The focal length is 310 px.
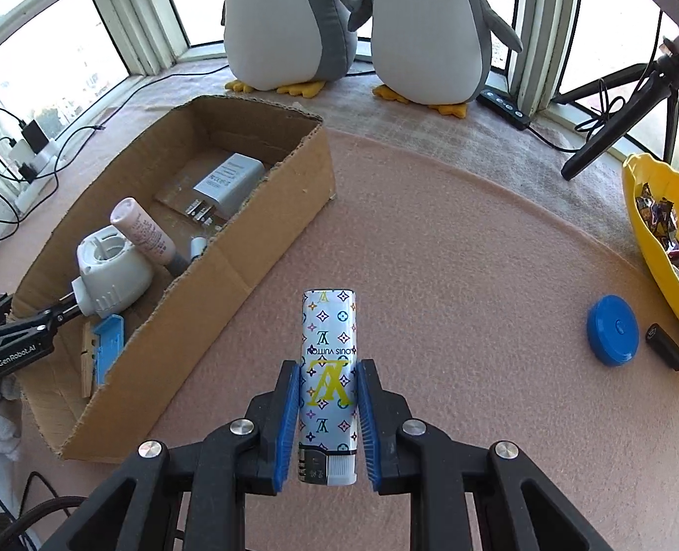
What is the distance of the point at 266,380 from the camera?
0.164 meters

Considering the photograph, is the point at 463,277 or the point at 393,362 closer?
the point at 393,362

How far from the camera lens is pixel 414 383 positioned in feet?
0.513

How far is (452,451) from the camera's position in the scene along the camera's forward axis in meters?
0.065

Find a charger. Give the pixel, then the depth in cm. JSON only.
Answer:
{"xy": [230, 177], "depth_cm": 20.2}

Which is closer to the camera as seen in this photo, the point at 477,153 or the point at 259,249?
the point at 259,249

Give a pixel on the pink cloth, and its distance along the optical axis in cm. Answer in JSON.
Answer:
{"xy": [450, 254], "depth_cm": 19.2}

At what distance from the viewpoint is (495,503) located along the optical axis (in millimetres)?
50

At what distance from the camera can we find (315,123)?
17.4 cm

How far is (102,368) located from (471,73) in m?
0.398

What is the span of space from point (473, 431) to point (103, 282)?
23.9 centimetres

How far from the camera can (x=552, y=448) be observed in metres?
0.125

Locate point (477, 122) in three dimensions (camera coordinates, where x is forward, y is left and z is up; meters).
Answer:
(0.265, -0.143, 0.159)

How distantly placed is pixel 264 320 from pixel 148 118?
0.409m

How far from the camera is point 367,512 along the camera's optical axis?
0.124m

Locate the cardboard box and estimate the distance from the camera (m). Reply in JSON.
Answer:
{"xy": [227, 264], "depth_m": 0.150}

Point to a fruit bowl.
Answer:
(648, 224)

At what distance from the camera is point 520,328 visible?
0.536ft

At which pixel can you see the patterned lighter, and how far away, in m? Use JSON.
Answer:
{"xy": [329, 382], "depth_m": 0.105}

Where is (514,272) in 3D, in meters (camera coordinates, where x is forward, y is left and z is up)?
(0.182, -0.117, 0.004)

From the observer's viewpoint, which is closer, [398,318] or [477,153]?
[398,318]

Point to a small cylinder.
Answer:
[666, 340]

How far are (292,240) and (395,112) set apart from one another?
190 mm
